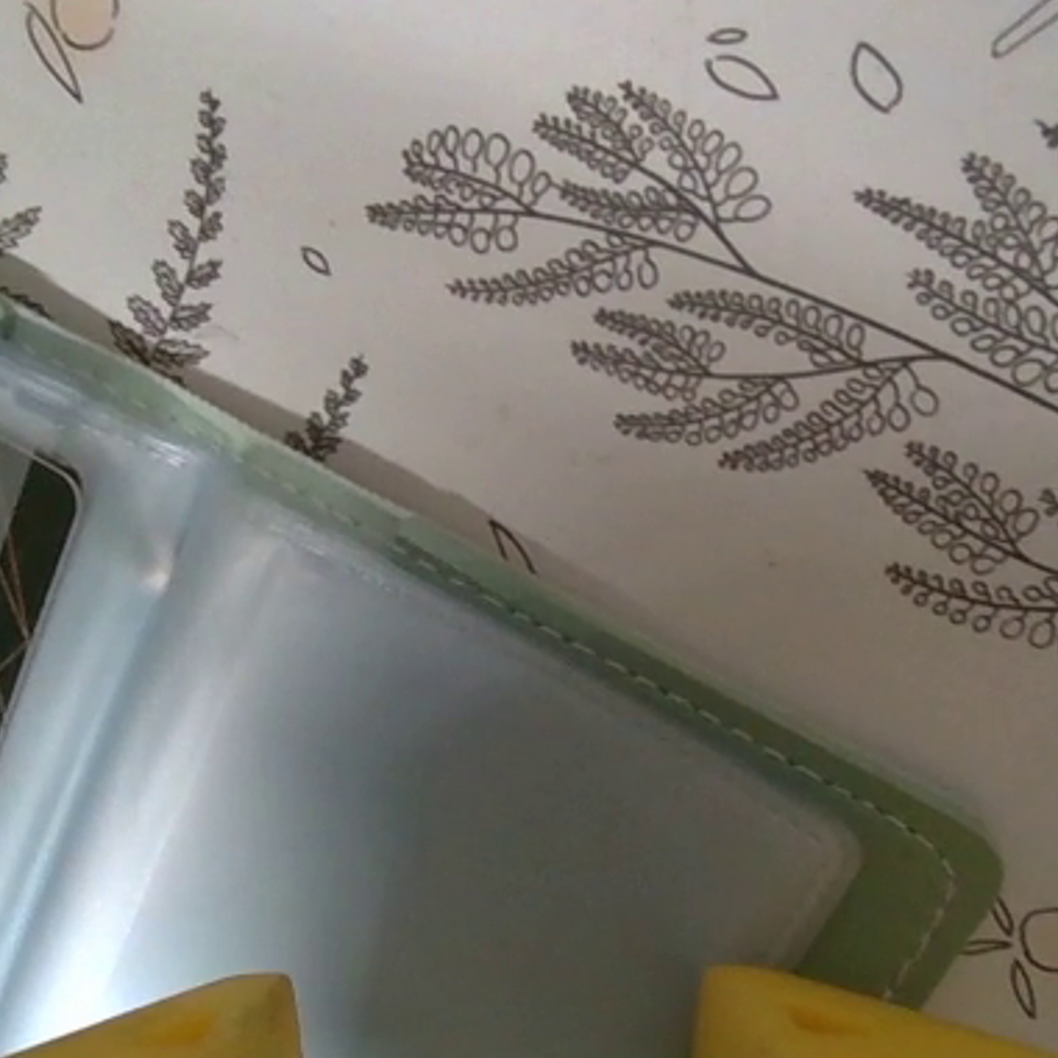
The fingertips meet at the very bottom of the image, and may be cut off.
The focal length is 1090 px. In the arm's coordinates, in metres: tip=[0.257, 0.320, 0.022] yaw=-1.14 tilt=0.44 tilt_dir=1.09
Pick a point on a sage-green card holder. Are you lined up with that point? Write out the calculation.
Sage-green card holder: at (29, 705)
Where the gripper would land: (519, 987)
Offset right in the image ≈ -0.046 m
Offset up in the image ≈ 0.026 m
Image right, in the arm's axes = (cos(yaw), sin(yaw)) = (cos(-1.14), sin(-1.14)) = (0.418, -0.909)
Image up, in the arm's axes = (-sin(yaw), cos(yaw)) = (0.909, 0.418)
Move = offset right * image right + offset up * image up = -0.046 * (0.418, -0.909) + 0.026 * (0.909, 0.418) = (0.004, 0.053) m
Goal = tip + move = (0.257, 0.320) + (0.004, 0.053) = (0.261, 0.373) m
Length of the move = sqrt(0.004^2 + 0.053^2) = 0.053 m
Lined up (within 0.02 m)? 0.053 >= 0.02, so no
